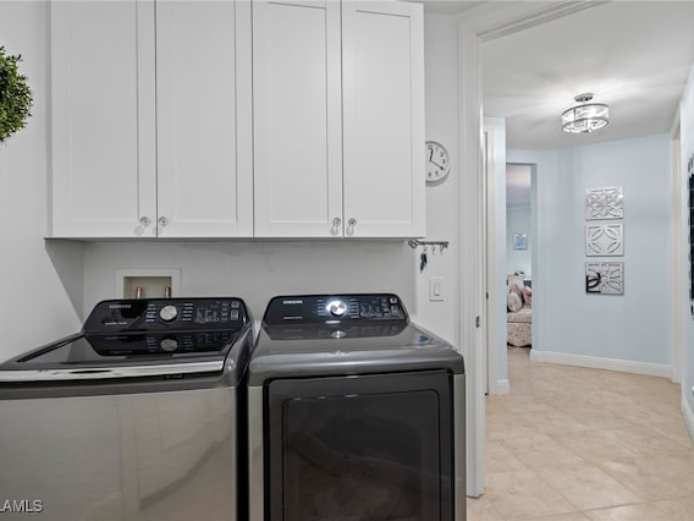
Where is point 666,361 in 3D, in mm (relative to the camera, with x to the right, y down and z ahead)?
(3202, 1010, 4464)

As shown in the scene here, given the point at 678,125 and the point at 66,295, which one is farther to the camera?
the point at 678,125

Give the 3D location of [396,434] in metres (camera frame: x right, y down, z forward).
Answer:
(0.15, 0.52, 1.32)

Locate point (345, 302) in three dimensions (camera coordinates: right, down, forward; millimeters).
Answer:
(-8, 182, 1927)

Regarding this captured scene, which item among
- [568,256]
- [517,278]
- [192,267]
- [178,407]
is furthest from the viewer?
[517,278]

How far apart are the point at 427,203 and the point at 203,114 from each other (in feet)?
3.55

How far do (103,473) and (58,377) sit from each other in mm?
276

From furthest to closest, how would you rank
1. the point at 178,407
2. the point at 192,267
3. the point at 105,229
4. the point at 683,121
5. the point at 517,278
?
the point at 517,278
the point at 683,121
the point at 192,267
the point at 105,229
the point at 178,407

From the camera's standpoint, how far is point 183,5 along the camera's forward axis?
5.37ft

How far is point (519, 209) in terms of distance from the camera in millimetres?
9551

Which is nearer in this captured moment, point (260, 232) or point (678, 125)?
point (260, 232)

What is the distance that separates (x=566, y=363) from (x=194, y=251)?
15.0 ft

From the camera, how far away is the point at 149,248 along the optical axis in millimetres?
1919

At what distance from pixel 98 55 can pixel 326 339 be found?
1.30 m

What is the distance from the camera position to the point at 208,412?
121 centimetres

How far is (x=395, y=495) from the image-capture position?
51.8 inches

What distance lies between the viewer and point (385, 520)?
4.30 ft

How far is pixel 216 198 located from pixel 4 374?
84 centimetres

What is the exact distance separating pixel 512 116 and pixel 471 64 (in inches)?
79.0

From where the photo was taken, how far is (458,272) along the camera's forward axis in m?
2.19

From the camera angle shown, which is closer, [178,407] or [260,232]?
[178,407]

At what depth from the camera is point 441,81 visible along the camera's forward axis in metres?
2.17

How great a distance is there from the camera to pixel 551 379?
14.7 ft
